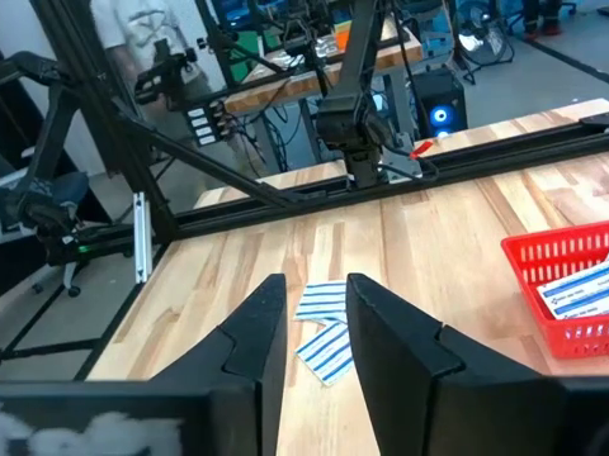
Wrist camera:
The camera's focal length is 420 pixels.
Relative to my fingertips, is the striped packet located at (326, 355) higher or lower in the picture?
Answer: In the picture, the striped packet located at (326, 355) appears lower than the fingertips.
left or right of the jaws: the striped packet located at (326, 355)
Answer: Right for the striped packet located at (326, 355).
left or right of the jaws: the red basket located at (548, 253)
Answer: Right for the red basket located at (548, 253).
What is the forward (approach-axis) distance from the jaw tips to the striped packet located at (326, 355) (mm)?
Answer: Estimated 252 millimetres.
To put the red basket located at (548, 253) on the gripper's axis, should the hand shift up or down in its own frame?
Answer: In gripper coordinates, pointing straight at the red basket located at (548, 253) requires the gripper to move down.
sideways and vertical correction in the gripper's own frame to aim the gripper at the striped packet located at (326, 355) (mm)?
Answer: The gripper should go 32 millimetres right and 217 millimetres down.
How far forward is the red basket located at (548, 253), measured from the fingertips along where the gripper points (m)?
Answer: Around 0.262 metres to go.
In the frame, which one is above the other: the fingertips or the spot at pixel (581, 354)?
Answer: In the frame, the fingertips are above the spot at pixel (581, 354).
